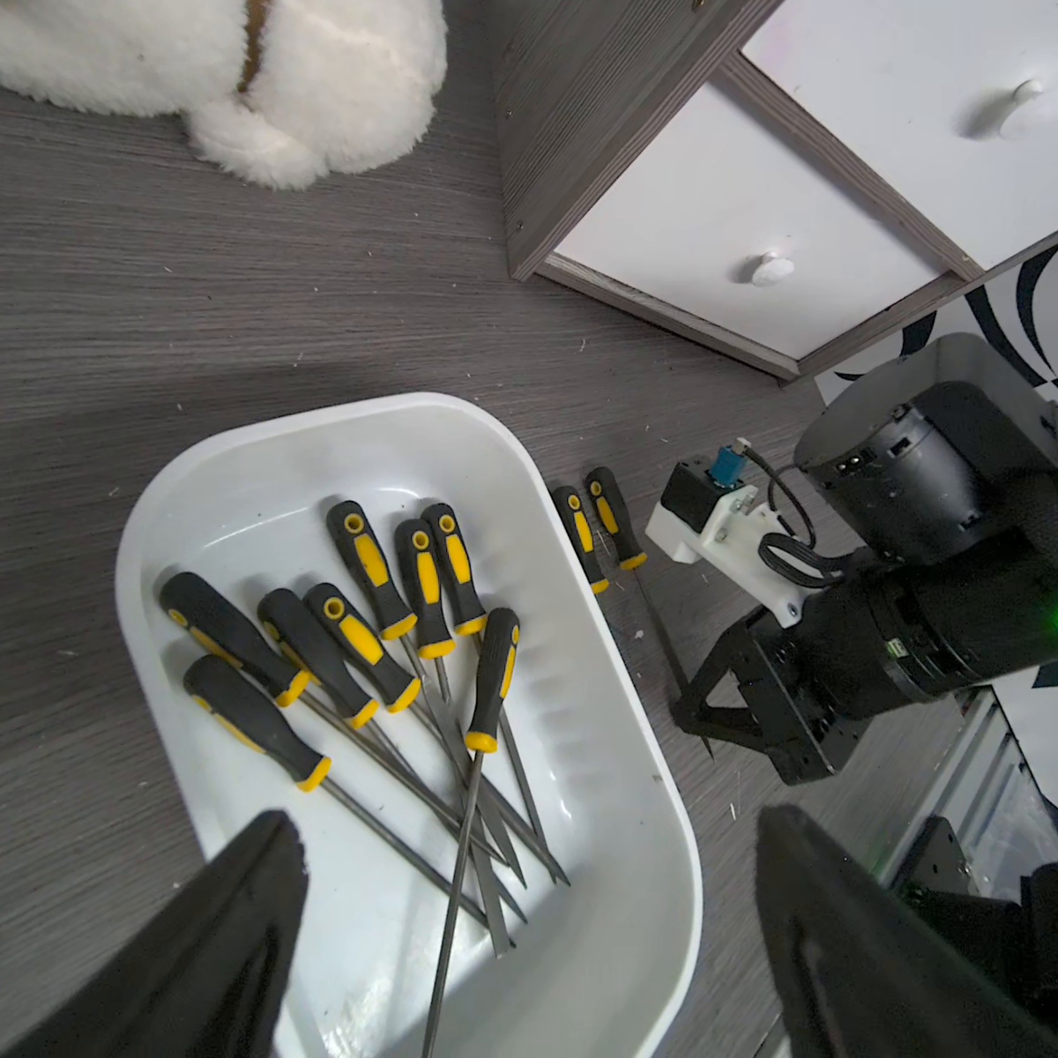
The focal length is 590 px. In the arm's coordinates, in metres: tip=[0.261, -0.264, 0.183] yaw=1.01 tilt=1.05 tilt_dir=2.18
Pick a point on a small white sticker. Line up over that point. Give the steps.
Small white sticker: pixel (896, 645)
Where the gripper would land: (262, 829)
Offset right in the image ≈ 0.198 m
Offset up in the image ≈ 0.061 m
Image right, in the arm's axes = (cos(yaw), sin(yaw)) = (cos(1.01), sin(1.01)) = (0.532, 0.847)
Image up, in the arm's axes = (-sin(yaw), cos(yaw)) = (-0.847, 0.532)
Move = offset right * image right + offset up * image up = 0.198 * (0.532, 0.847) + 0.061 * (-0.847, 0.532) = (0.054, 0.200) m
Target = tip + move = (0.261, -0.264) + (0.054, 0.200) = (0.315, -0.064) m
Distance to move = sqrt(0.054^2 + 0.200^2) = 0.207 m
Lined up to begin with (within 0.02 m)? 0.207 >= 0.02, so no
